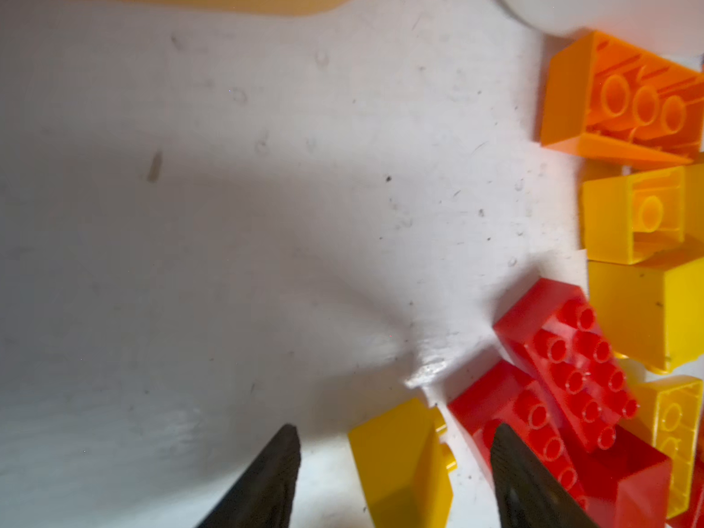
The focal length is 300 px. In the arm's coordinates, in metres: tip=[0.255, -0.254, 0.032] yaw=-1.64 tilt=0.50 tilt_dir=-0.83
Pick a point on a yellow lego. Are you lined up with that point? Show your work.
Yellow lego: at (398, 474)
Where the gripper would land: (375, 403)
Error right in the image ≈ 0.000 m
Error up in the image ≈ -0.008 m
Image right, in the arm's axes = (cos(yaw), sin(yaw)) = (cos(-1.64), sin(-1.64)) = (-0.069, -0.998)
Image up, in the arm's axes = (-sin(yaw), cos(yaw)) = (0.998, -0.069)
Move = error right × image right + error up × image up = 0.000 × (-0.069, -0.998) + (-0.008) × (0.998, -0.069) = (-0.008, 0.001) m
Goal = tip + move = (0.255, -0.254) + (-0.008, 0.001) = (0.247, -0.253) m
Distance to move = √((-0.008)² + 0.001²) = 0.008 m
Lined up (within 0.02 m)? 0.008 < 0.02, so yes
